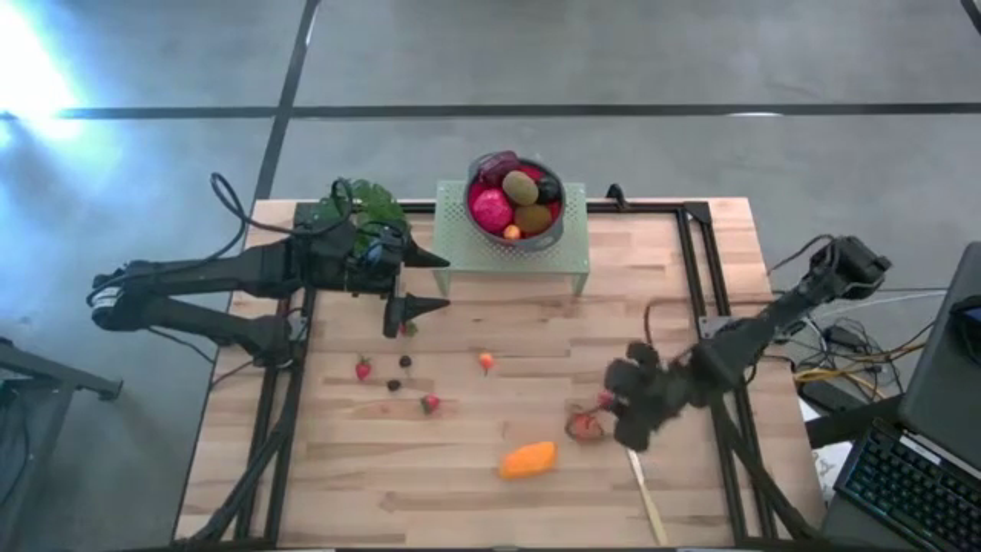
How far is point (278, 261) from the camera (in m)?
0.678
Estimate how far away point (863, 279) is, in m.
0.690
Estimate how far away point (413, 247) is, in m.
0.756
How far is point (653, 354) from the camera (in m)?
0.880
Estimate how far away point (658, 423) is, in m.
0.702
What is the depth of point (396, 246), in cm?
68.3
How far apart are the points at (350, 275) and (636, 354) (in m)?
0.508
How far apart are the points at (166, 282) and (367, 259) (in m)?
0.269
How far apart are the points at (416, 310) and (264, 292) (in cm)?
21.2
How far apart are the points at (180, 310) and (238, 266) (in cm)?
19.6
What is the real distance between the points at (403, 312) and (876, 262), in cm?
67.1
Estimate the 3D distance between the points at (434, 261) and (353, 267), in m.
0.133
